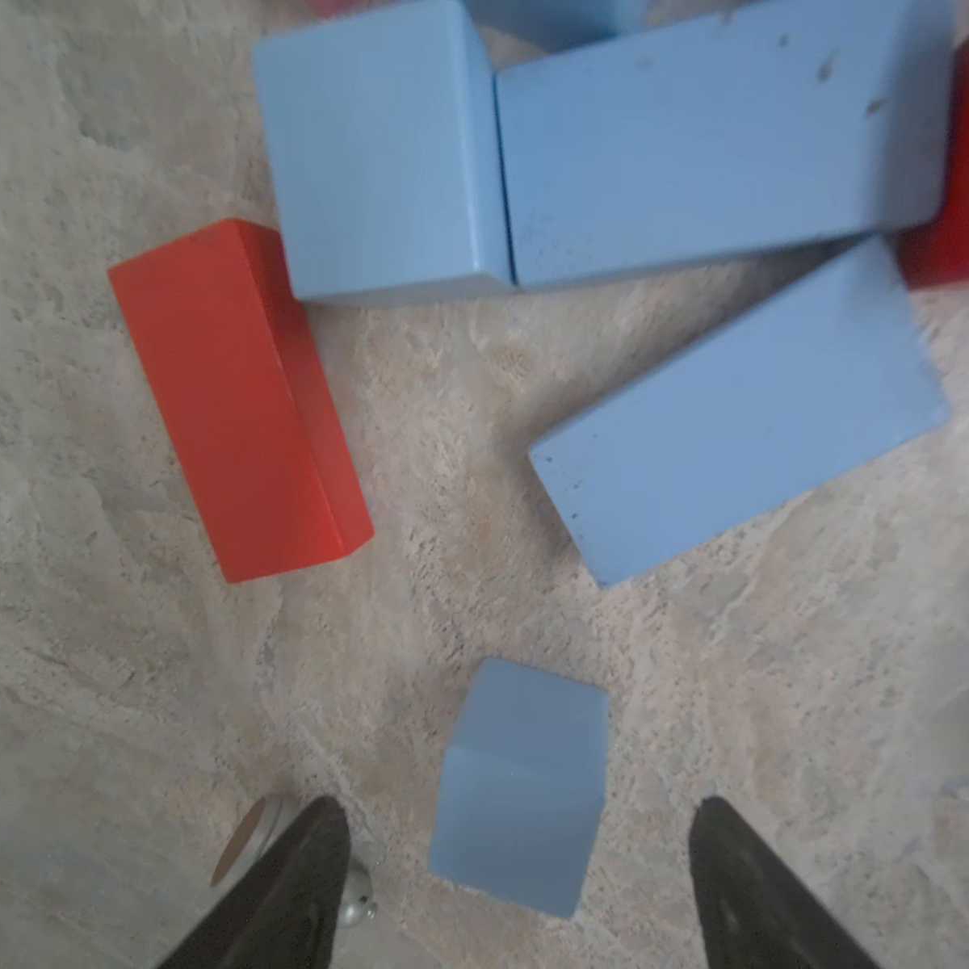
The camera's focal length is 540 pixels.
[request] To bring the blue block at (x=810, y=385) toward the blue cube at (x=524, y=772), should the gripper drag it leftward in the image?
[reply] Yes.
[request] Reading the image line by line, starting at the top like a page of text, which of the blue cube at (x=524, y=772) or the blue block at (x=810, y=385) comes earlier?
[reply] The blue block.
[request] Would the claim 'the blue block at (x=810, y=385) sits to the left of the blue cube at (x=524, y=772) from the camera's view' be accurate?
[reply] No.
[request] Reading the photo as a north-up map, which of the blue block at (x=810, y=385) or the blue cube at (x=524, y=772) would you reach first when walking in from its northern edge?
[reply] The blue block.
